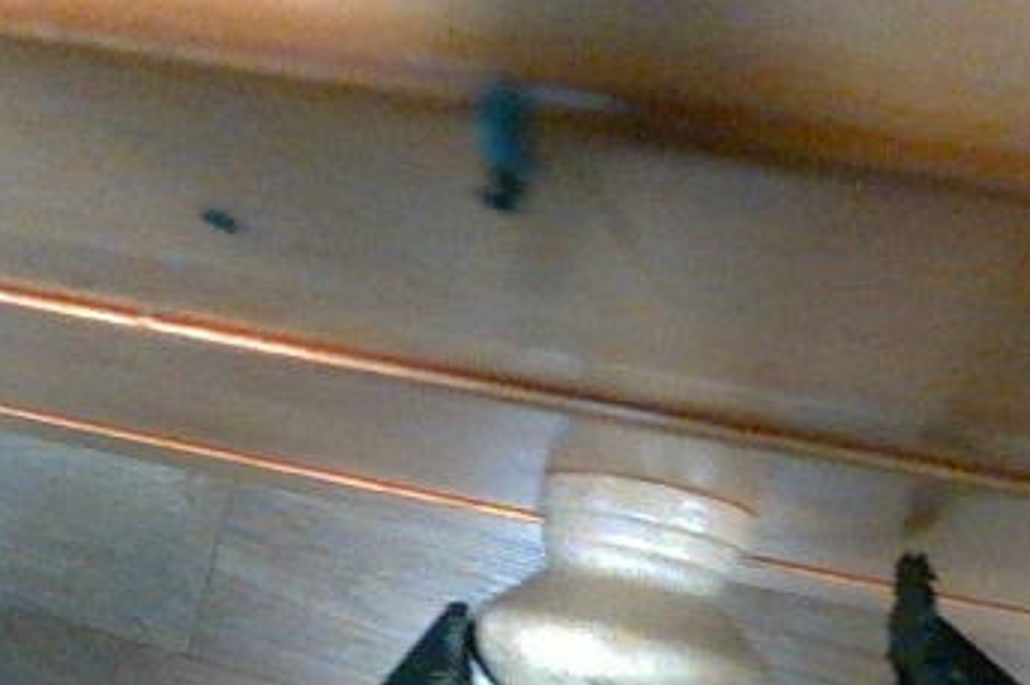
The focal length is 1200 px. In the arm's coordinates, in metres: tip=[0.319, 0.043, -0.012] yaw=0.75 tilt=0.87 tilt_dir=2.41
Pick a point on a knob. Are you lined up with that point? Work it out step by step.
Knob: at (621, 644)
Going straight down, the gripper lands at: (663, 634)
Error right in the image: about -0.003 m
Error up in the image: about -0.002 m
Image right, in the arm's axes = (cos(yaw), sin(yaw)) = (cos(0.75), sin(0.75)) = (0.732, 0.682)
Image up, in the arm's axes = (-sin(yaw), cos(yaw)) = (-0.682, 0.732)
Move = error right * image right + error up * image up = -0.003 * (0.732, 0.682) + (-0.002) * (-0.682, 0.732) = (-0.001, -0.004) m
New position = tip + move = (0.319, 0.043) + (-0.001, -0.004) = (0.318, 0.039) m
Length of the move = sqrt((-0.001)^2 + (-0.004)^2) = 0.004 m
Lined up (within 0.02 m)? 0.004 < 0.02, so yes
